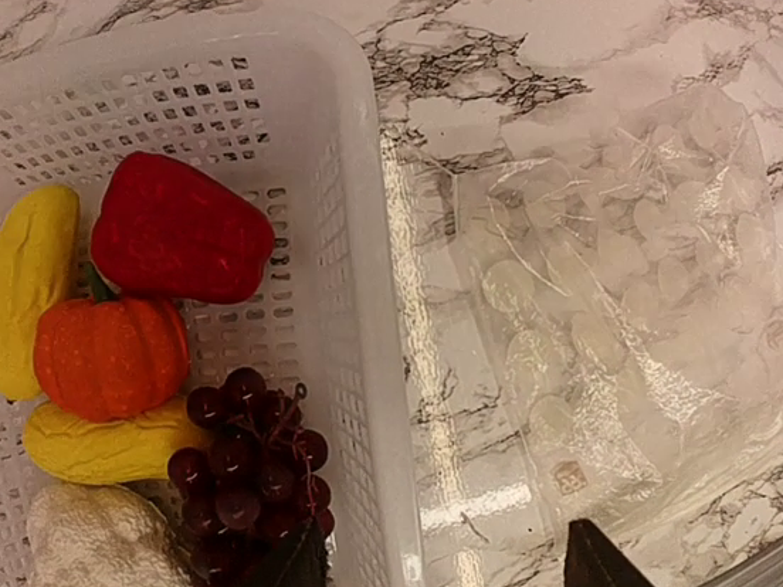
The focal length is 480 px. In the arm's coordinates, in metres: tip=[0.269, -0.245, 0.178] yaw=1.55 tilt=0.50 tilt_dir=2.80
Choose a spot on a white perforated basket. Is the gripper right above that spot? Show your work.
White perforated basket: at (258, 99)
Going straight down, the gripper lands at: (411, 458)
Gap right in the picture ≈ -0.064 m
Gap up in the picture ≈ 0.150 m
Picture right, in the arm's axes = (cos(yaw), sin(yaw)) = (cos(1.55), sin(1.55)) = (0.021, 1.000)
Picture up, in the arm's axes = (-sin(yaw), cos(yaw)) = (-1.000, 0.021)
Move = gap right × picture right + gap up × picture up = -0.064 × (0.021, 1.000) + 0.150 × (-1.000, 0.021) = (-0.151, -0.061) m
New position = tip + move = (0.269, -0.245) + (-0.151, -0.061) = (0.118, -0.306) m
Length of the move = √((-0.151)² + (-0.061)²) = 0.163 m
Lined up (within 0.02 m)? 0.163 ≥ 0.02, so no
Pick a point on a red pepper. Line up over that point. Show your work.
Red pepper: at (173, 234)
Going straight down, the gripper lands at: (411, 458)
Gap right in the picture ≈ -0.100 m
Gap up in the picture ≈ 0.088 m
Picture right, in the arm's axes = (cos(yaw), sin(yaw)) = (cos(1.55), sin(1.55)) = (0.021, 1.000)
Picture up, in the arm's axes = (-sin(yaw), cos(yaw)) = (-1.000, 0.021)
Move = gap right × picture right + gap up × picture up = -0.100 × (0.021, 1.000) + 0.088 × (-1.000, 0.021) = (-0.090, -0.098) m
New position = tip + move = (0.269, -0.245) + (-0.090, -0.098) = (0.179, -0.343) m
Length of the move = √((-0.090)² + (-0.098)²) = 0.133 m
Lined up before the move (within 0.02 m)? 0.133 ≥ 0.02, so no
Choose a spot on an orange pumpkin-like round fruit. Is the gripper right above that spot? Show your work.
Orange pumpkin-like round fruit: at (111, 358)
Going straight down, the gripper lands at: (411, 458)
Gap right in the picture ≈ -0.122 m
Gap up in the picture ≈ 0.034 m
Picture right, in the arm's axes = (cos(yaw), sin(yaw)) = (cos(1.55), sin(1.55)) = (0.021, 1.000)
Picture up, in the arm's axes = (-sin(yaw), cos(yaw)) = (-1.000, 0.021)
Move = gap right × picture right + gap up × picture up = -0.122 × (0.021, 1.000) + 0.034 × (-1.000, 0.021) = (-0.037, -0.121) m
New position = tip + move = (0.269, -0.245) + (-0.037, -0.121) = (0.232, -0.366) m
Length of the move = √((-0.037)² + (-0.121)²) = 0.127 m
Lined up (within 0.02 m)? 0.127 ≥ 0.02, so no
